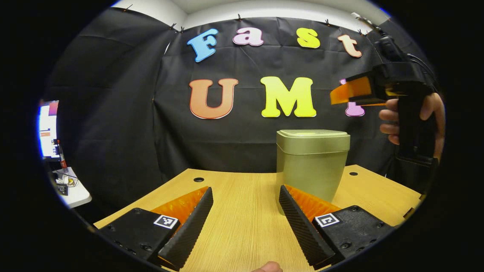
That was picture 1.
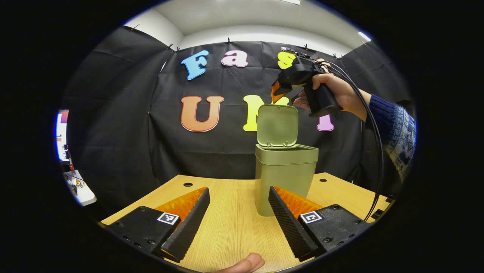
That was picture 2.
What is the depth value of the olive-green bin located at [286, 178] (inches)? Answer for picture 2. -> Maybe 12.4 inches.
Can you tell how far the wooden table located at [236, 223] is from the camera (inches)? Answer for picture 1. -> Roughly 12.0 inches.
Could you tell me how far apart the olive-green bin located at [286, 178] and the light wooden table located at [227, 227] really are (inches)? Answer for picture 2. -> Around 10.9 inches.
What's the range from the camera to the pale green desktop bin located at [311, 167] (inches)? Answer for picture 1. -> That's 10.8 inches.
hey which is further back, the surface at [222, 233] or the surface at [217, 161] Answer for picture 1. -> The surface at [217, 161] is deeper.
